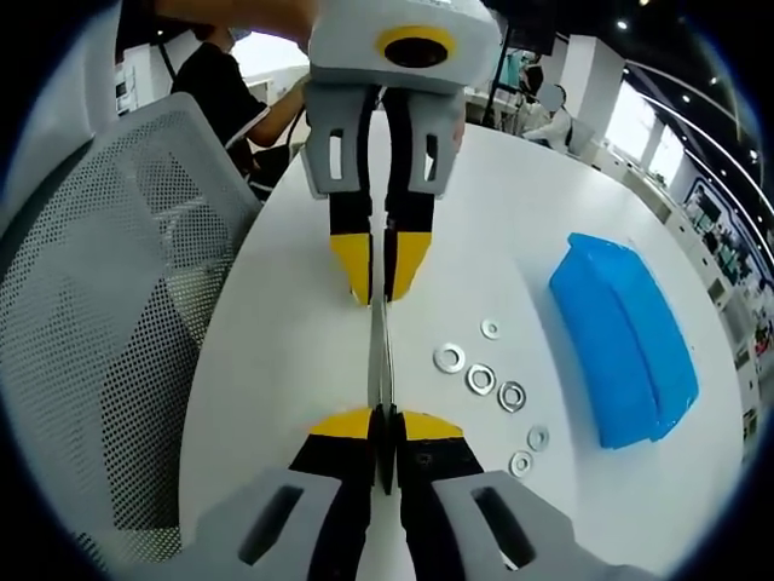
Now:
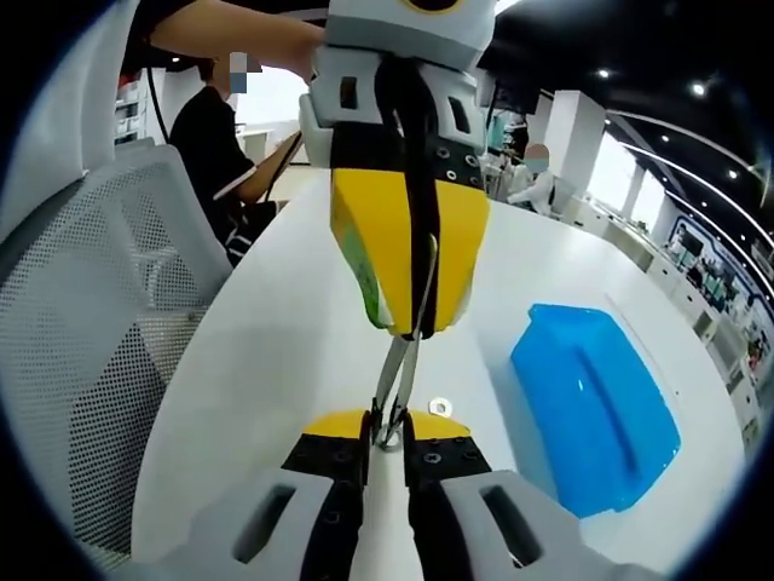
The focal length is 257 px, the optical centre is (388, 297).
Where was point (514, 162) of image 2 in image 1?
[530, 101]
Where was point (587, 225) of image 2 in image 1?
[605, 169]
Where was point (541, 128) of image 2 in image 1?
[557, 70]
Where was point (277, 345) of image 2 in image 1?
[324, 274]
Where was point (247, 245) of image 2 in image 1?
[265, 192]
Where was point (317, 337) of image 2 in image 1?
hidden
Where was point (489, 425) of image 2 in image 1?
[535, 347]
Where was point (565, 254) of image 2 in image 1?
[587, 194]
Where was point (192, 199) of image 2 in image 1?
[215, 142]
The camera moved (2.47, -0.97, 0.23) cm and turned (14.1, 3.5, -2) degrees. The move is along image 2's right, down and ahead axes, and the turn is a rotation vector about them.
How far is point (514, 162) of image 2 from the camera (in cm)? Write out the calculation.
In image 1: (530, 101)
Lens distortion: too large to triangulate
Estimated depth ≈ 183.0 cm
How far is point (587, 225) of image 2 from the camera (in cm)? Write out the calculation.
In image 1: (605, 169)
Lens distortion: too large to triangulate
Estimated depth ≈ 248.4 cm
